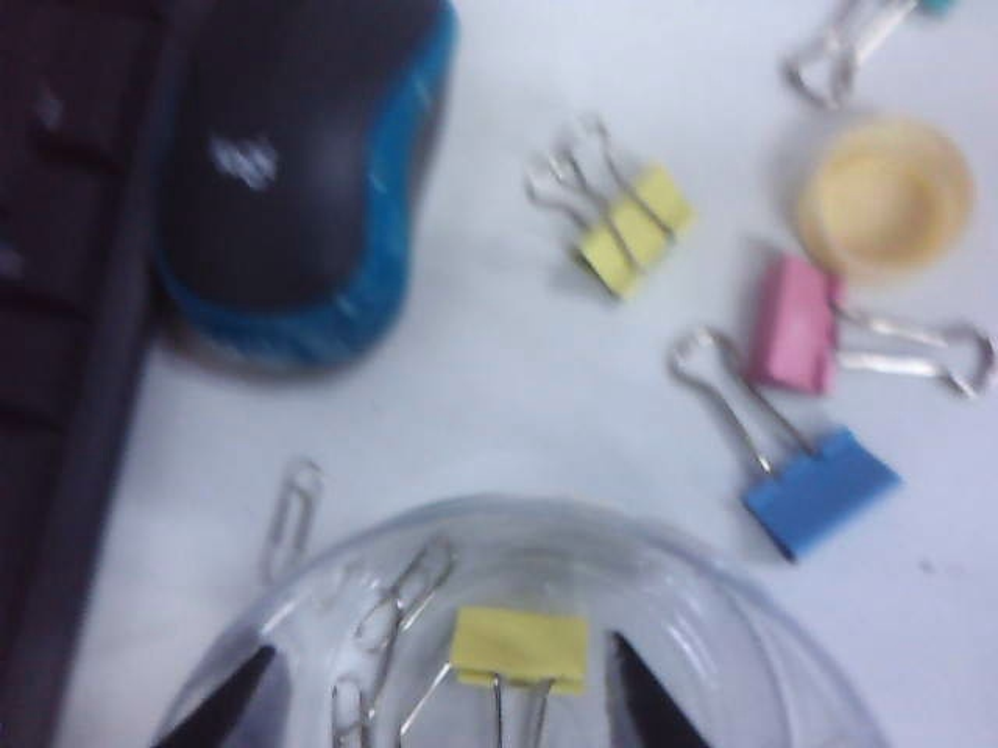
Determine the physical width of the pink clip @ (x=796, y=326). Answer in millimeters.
It measures about 16 mm.

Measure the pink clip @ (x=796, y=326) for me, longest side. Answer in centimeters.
2.6 cm end to end.

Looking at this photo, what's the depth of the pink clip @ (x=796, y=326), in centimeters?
14.5 cm, roughly.

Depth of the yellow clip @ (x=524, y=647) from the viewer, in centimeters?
It's roughly 14.2 cm from the lens.

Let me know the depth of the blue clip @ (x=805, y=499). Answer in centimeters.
Somewhere near 14.1 cm.

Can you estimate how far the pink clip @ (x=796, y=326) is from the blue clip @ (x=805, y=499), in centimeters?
Around 3.5 cm, point to point.

